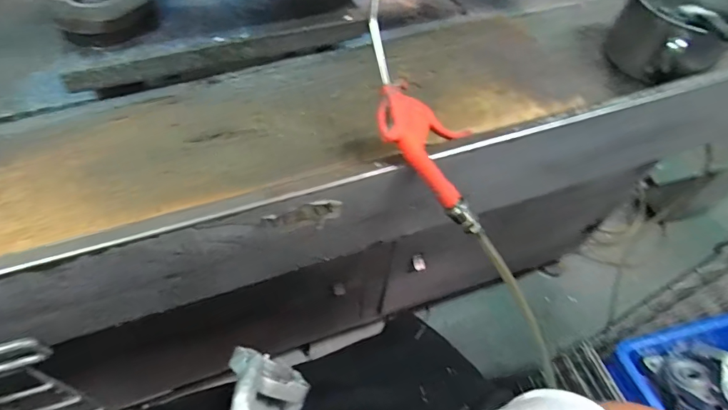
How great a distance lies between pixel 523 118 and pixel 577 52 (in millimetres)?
202

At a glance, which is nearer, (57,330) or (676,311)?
(57,330)

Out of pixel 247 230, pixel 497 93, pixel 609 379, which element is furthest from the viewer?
pixel 609 379

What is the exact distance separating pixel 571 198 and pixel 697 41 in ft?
1.908

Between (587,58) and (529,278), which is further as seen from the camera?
(529,278)

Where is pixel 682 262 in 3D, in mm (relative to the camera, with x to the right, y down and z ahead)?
(1038, 187, 1480)

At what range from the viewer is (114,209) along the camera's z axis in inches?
15.95

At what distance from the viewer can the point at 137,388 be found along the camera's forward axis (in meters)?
0.694

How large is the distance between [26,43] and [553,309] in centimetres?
142.5

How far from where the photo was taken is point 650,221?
1.488 m

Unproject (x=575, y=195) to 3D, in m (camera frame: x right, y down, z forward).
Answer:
(0.490, -0.023, 1.039)

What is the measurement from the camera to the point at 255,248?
0.444m

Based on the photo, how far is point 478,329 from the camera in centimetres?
122.3

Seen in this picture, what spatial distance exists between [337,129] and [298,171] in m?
0.073

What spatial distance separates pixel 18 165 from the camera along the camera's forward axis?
1.414ft

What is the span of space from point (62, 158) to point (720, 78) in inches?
29.81

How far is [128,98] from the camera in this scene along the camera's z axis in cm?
48.9

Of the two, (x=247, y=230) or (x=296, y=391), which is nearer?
(x=247, y=230)

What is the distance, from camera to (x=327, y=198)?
0.412 meters

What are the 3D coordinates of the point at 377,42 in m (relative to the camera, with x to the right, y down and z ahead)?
(0.011, -0.147, 0.394)

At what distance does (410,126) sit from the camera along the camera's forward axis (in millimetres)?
407

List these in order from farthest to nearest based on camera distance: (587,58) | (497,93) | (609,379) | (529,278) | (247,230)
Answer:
(529,278) > (609,379) > (587,58) > (497,93) > (247,230)

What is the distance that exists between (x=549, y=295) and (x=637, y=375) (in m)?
0.693
